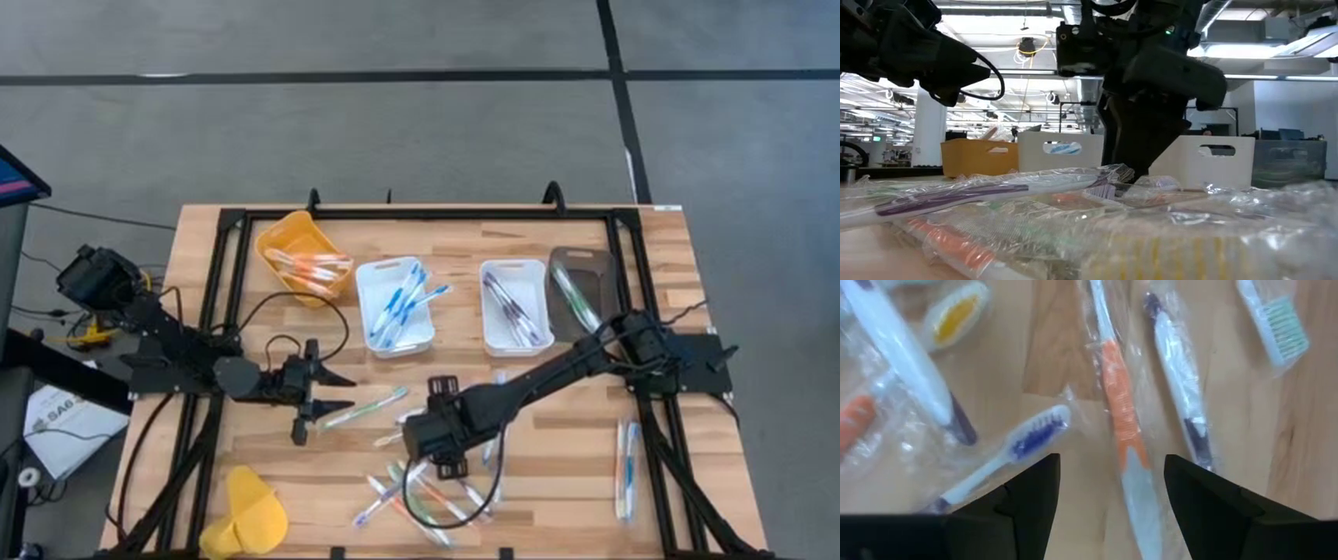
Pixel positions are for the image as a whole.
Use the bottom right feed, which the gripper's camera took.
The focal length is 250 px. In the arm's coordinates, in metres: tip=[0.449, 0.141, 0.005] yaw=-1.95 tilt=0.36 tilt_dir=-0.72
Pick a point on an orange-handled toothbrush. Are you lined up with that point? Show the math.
Orange-handled toothbrush: at (1122, 421)
Going straight down, the gripper lands at: (1107, 458)
Offset right in the image ≈ 0.007 m
Offset up in the image ≈ 0.019 m
Image right, in the arm's axes = (cos(yaw), sin(yaw)) = (cos(-1.95), sin(-1.95)) = (-0.370, -0.929)
Image up, in the arm's axes = (-sin(yaw), cos(yaw)) = (0.929, -0.370)
Move = offset right × image right + offset up × image up = 0.007 × (-0.370, -0.929) + 0.019 × (0.929, -0.370) = (0.015, -0.014) m
New position = tip + move = (0.449, 0.141) + (0.015, -0.014) = (0.464, 0.127) m
Length of the move = √(0.015² + (-0.014)²) = 0.021 m
Lined up (within 0.02 m)? 0.021 ≥ 0.02, so no
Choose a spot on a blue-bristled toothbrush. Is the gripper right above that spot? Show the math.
Blue-bristled toothbrush: at (1023, 448)
Going straight down, the gripper lands at: (1107, 458)
Offset right in the image ≈ -0.040 m
Offset up in the image ≈ 0.006 m
Image right, in the arm's axes = (cos(yaw), sin(yaw)) = (cos(-1.95), sin(-1.95)) = (-0.370, -0.929)
Image up, in the arm's axes = (-sin(yaw), cos(yaw)) = (0.929, -0.370)
Move = offset right × image right + offset up × image up = -0.040 × (-0.370, -0.929) + 0.006 × (0.929, -0.370) = (0.020, 0.035) m
New position = tip + move = (0.449, 0.141) + (0.020, 0.035) = (0.469, 0.176) m
Length of the move = √(0.020² + 0.035²) = 0.040 m
Lined up (within 0.02 m)? 0.040 ≥ 0.02, so no
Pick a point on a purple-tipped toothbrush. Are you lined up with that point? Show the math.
Purple-tipped toothbrush: at (1181, 390)
Going straight down, the gripper lands at: (1107, 458)
Offset right in the image ≈ 0.037 m
Offset up in the image ≈ 0.034 m
Image right, in the arm's axes = (cos(yaw), sin(yaw)) = (cos(-1.95), sin(-1.95)) = (-0.370, -0.929)
Image up, in the arm's axes = (-sin(yaw), cos(yaw)) = (0.929, -0.370)
Move = offset right × image right + offset up × image up = 0.037 × (-0.370, -0.929) + 0.034 × (0.929, -0.370) = (0.018, -0.047) m
New position = tip + move = (0.449, 0.141) + (0.018, -0.047) = (0.467, 0.094) m
Length of the move = √(0.018² + (-0.047)²) = 0.050 m
Lined up (within 0.02 m)? 0.050 ≥ 0.02, so no
